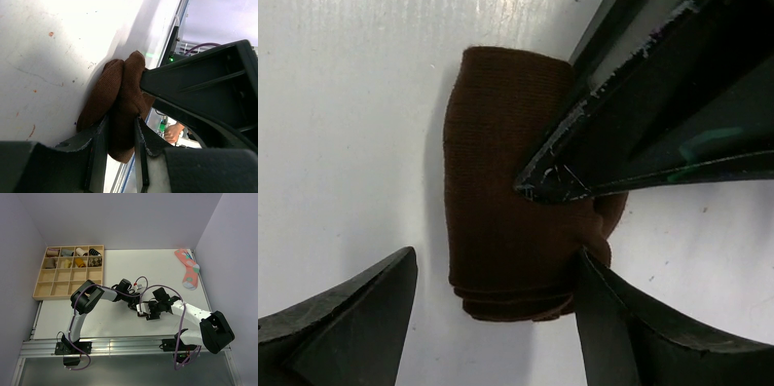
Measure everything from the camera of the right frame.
The dark brown sock @ (509, 241) is located 0.02 m from the end effector's fingertips.
